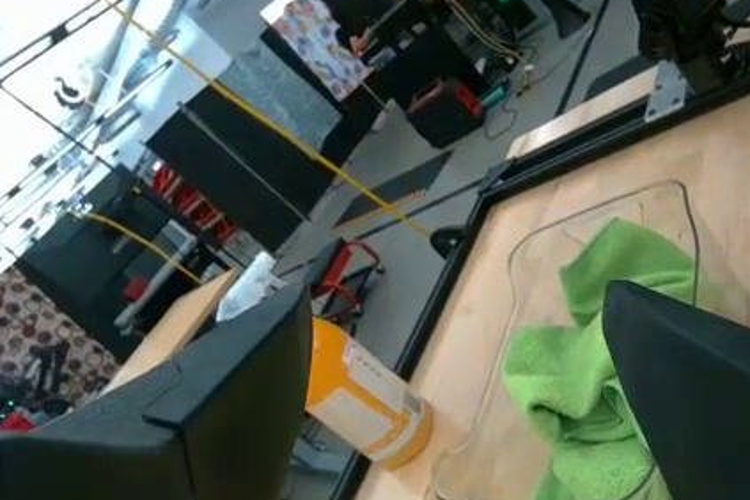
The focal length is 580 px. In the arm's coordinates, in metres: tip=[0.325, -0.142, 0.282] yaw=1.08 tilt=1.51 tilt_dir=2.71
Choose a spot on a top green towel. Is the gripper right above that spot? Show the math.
Top green towel: at (561, 378)
Spot straight below the gripper: below the image
Gap right in the image ≈ -0.065 m
Gap up in the image ≈ 0.235 m
Image right, in the arm's axes = (cos(yaw), sin(yaw)) = (cos(1.08), sin(1.08)) = (0.471, 0.882)
Image up, in the arm's axes = (-sin(yaw), cos(yaw)) = (-0.882, 0.471)
Move = gap right * image right + gap up * image up = -0.065 * (0.471, 0.882) + 0.235 * (-0.882, 0.471) = (-0.238, 0.053) m
Goal = tip + move = (0.325, -0.142) + (-0.238, 0.053) = (0.087, -0.089) m
Length of the move = sqrt((-0.238)^2 + 0.053^2) = 0.244 m
Lined up (within 0.02 m)? 0.244 >= 0.02, so no
